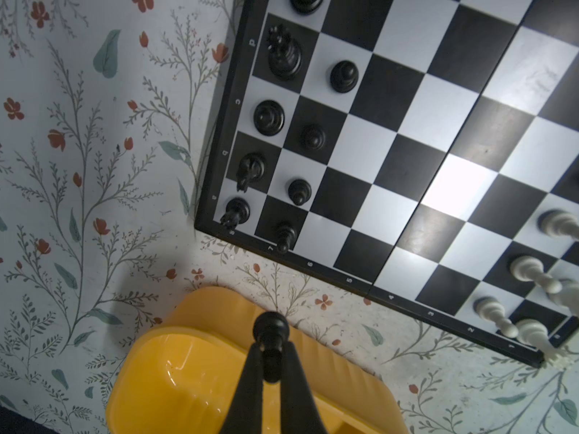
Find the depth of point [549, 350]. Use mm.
169 mm
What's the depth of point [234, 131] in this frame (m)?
0.160 m
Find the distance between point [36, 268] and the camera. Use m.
0.229 m
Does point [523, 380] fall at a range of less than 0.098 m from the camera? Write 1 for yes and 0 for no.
0
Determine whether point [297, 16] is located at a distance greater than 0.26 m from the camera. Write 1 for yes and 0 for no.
0
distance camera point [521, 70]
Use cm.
14.1 cm
